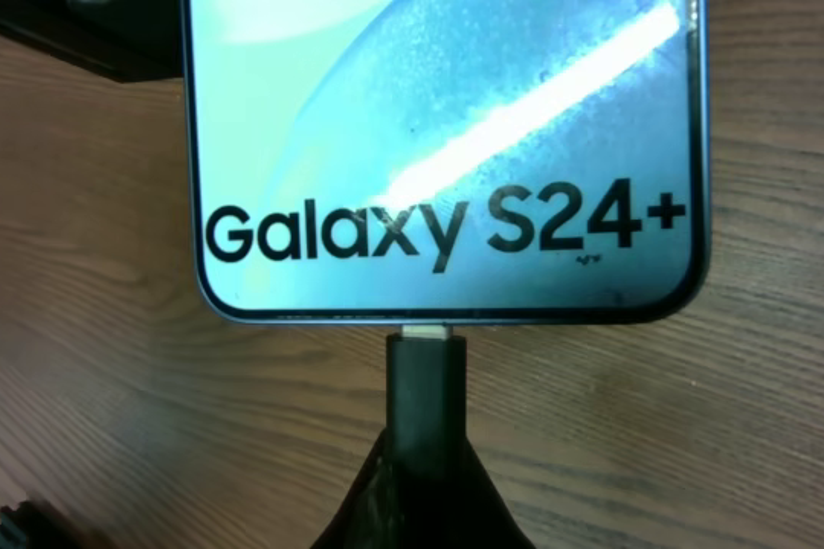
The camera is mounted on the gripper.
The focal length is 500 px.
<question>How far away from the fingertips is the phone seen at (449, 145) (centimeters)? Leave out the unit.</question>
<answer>5.9</answer>
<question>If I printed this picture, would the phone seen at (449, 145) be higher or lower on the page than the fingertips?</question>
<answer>higher</answer>
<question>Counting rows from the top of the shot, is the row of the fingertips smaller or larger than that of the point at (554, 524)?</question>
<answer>smaller</answer>
